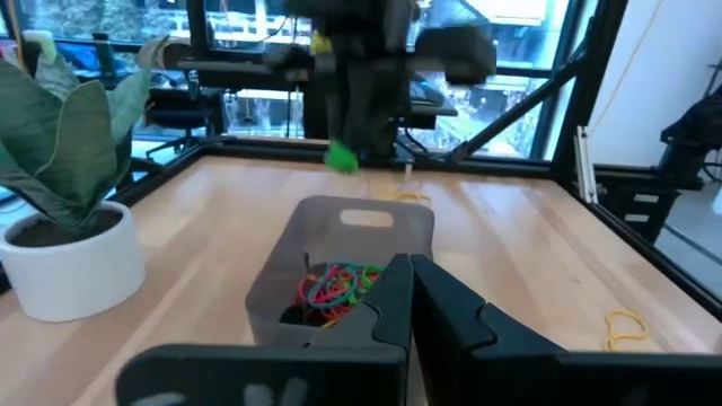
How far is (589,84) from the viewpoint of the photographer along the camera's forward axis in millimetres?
662

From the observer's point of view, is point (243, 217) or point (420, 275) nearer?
point (420, 275)

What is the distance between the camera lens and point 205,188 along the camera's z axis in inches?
23.19

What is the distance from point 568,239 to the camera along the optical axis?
511mm

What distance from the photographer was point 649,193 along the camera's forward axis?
0.728 meters

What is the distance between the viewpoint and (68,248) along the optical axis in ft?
0.962

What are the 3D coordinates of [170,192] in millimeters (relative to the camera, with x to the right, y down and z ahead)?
(-302, -23, 567)

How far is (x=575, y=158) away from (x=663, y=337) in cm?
42.2

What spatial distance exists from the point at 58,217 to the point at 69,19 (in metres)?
3.191

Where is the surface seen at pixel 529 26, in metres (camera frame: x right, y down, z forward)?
(1.359, -1.488, 2.980)

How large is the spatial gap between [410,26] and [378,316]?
10.10 inches

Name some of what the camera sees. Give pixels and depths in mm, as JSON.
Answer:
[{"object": "bin", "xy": [361, 220], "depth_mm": 404}]

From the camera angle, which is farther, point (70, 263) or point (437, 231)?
point (437, 231)

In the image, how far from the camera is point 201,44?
1106 mm

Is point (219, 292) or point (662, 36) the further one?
point (662, 36)

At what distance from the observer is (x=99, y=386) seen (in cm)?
26.2

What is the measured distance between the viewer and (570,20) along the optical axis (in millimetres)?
2920

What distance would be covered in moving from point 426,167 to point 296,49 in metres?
0.483
